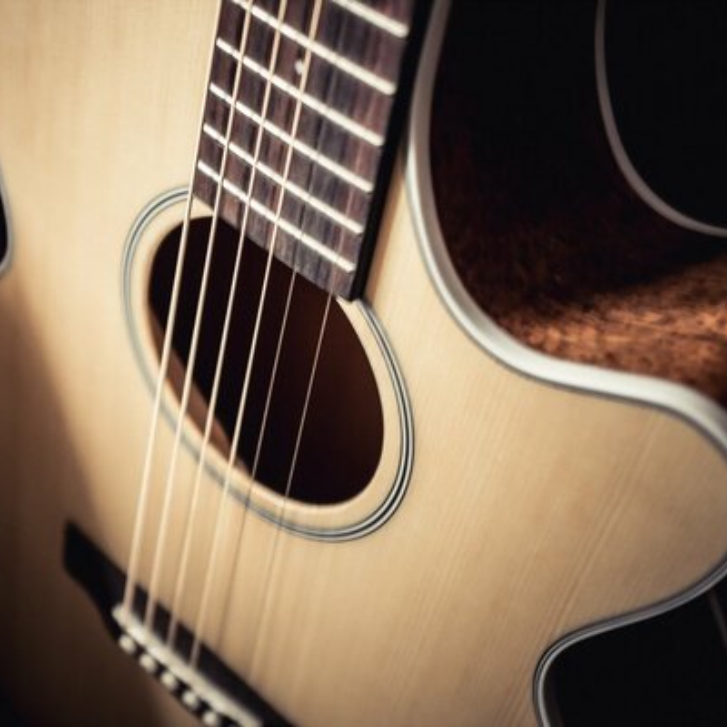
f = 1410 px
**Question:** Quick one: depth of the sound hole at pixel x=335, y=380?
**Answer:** 18.9 inches

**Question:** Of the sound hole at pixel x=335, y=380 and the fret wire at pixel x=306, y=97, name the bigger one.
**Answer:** The sound hole

